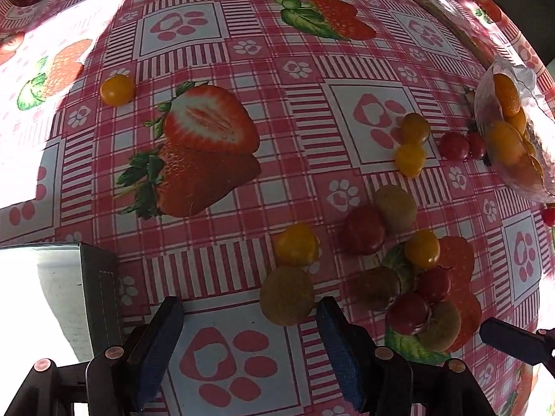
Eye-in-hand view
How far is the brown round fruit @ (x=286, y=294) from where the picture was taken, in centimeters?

10.8 centimeters

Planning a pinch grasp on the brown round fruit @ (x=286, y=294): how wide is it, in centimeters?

2.4 centimeters

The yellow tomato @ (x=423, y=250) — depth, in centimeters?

11.5 centimeters

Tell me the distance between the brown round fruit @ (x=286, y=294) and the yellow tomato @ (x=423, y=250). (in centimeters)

7.7 centimeters

